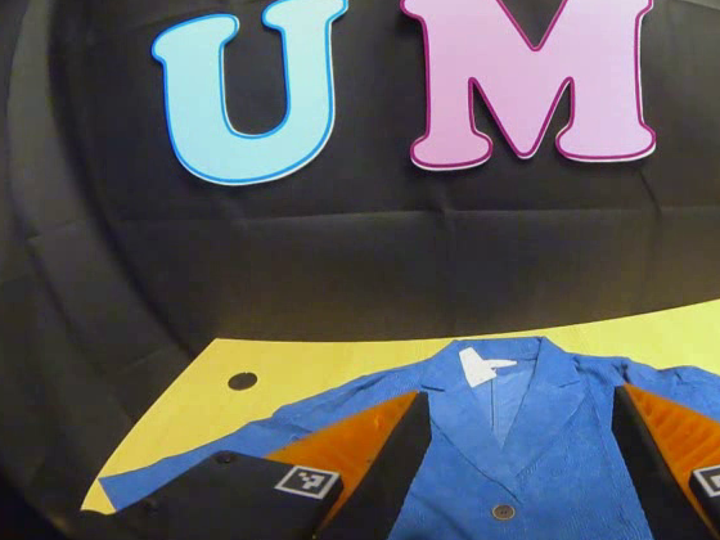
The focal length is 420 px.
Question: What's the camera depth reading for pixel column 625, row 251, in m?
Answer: roughly 0.590 m

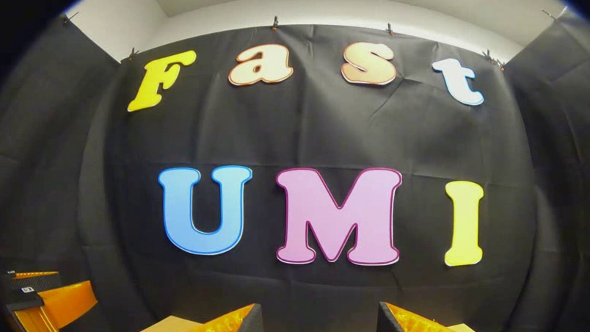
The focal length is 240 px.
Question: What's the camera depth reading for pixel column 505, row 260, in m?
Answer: roughly 0.540 m

